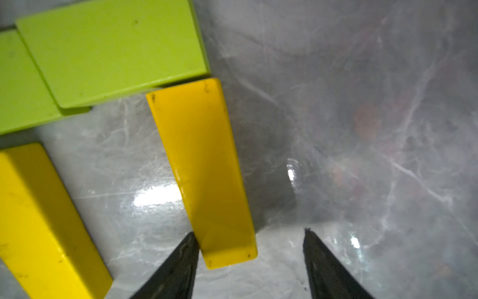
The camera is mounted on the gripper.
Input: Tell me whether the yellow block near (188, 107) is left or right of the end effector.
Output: Left
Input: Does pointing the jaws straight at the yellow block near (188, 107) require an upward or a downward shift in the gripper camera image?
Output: Up
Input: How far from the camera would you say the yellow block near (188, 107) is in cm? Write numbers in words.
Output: Seven centimetres
